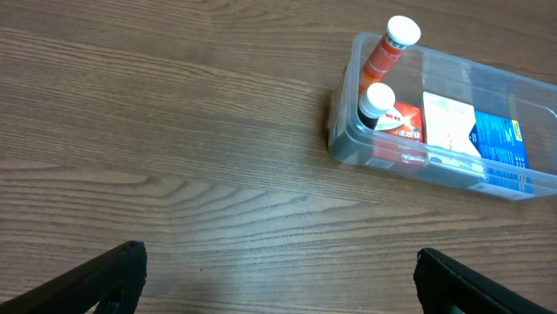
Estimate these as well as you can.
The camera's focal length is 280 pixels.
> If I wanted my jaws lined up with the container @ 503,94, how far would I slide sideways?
Right by 29.7 cm.
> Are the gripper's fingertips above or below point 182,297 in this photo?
Above.
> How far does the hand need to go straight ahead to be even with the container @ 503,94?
Approx. 30.0 cm.
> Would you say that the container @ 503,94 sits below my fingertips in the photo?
No.
